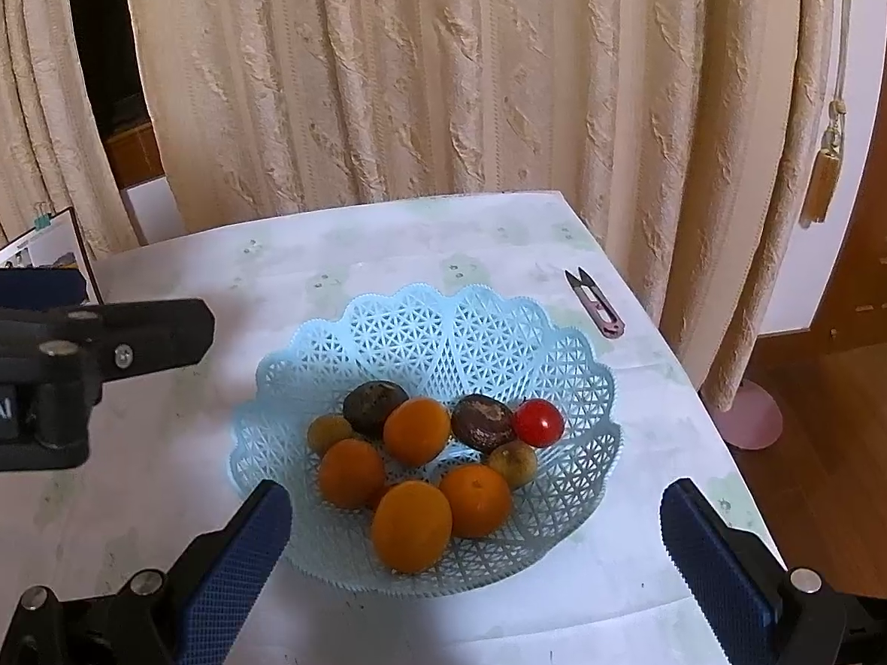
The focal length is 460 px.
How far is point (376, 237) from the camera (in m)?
0.49
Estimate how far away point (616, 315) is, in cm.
36.5
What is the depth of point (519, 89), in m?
0.69
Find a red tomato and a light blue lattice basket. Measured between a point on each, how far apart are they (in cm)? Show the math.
Red tomato: at (537, 421), depth ≈ 25.3 cm
Light blue lattice basket: at (440, 346), depth ≈ 32.0 cm
Offset across the image ≈ 7.2 cm
Depth offset = 32.0 - 25.3 = 6.7 cm
Straight-line distance = √(offset across the image² + depth offset²) = √(7.2² + 6.7²) = 9.8 cm
